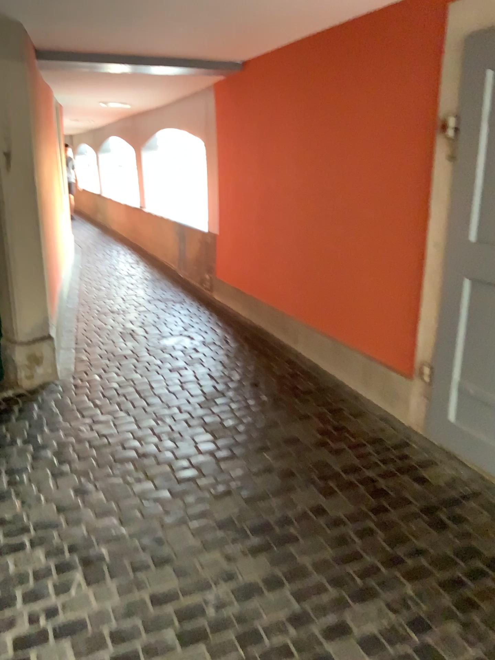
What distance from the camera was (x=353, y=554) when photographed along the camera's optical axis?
6.70 feet

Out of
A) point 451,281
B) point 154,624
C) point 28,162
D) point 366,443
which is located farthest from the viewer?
point 28,162

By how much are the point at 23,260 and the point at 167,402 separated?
1197 millimetres

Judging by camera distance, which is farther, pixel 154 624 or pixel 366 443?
pixel 366 443

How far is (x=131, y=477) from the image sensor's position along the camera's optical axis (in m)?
2.50

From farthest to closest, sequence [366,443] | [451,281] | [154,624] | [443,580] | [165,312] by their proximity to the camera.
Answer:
[165,312] → [366,443] → [451,281] → [443,580] → [154,624]

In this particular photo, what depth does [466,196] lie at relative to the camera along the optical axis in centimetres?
238

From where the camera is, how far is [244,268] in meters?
4.80

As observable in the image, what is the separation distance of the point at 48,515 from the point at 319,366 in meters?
2.04

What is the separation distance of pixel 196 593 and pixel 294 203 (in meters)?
2.73

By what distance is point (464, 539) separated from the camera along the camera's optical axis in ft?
6.96

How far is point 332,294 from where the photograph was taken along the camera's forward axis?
3555mm

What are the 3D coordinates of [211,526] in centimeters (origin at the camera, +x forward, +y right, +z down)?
(219, -15, 79)

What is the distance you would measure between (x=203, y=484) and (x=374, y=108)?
2.13m

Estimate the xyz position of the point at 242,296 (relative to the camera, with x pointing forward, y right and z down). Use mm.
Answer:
(4898, -55, -282)

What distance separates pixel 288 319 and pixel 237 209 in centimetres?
123

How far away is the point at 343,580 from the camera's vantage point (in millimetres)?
1916

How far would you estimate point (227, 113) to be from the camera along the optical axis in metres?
4.63

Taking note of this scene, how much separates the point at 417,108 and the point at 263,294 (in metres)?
2.16

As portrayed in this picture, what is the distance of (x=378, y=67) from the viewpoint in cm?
286

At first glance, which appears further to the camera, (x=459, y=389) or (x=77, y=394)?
(x=77, y=394)

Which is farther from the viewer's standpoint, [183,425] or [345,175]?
[345,175]

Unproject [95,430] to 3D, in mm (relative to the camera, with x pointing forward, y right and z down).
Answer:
(2908, -813, 544)
